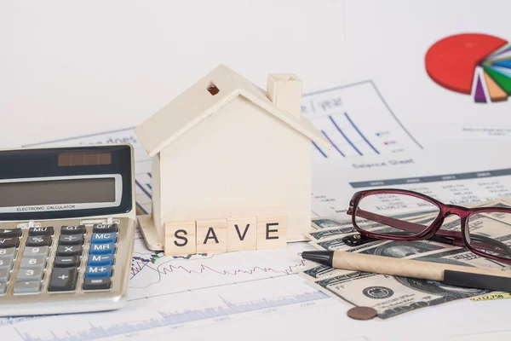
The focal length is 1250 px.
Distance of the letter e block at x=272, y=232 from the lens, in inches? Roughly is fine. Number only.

32

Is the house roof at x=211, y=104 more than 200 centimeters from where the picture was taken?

nope

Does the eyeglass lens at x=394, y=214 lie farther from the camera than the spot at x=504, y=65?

nope

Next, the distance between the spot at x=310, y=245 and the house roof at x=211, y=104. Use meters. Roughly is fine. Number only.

0.11

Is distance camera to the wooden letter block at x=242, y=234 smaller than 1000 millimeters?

yep

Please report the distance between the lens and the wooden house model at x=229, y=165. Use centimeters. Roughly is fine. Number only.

80

